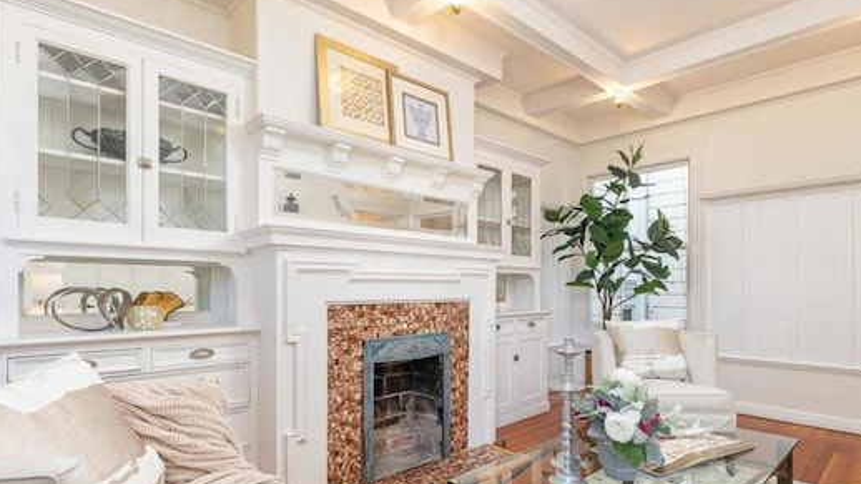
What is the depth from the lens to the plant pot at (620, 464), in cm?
153.4
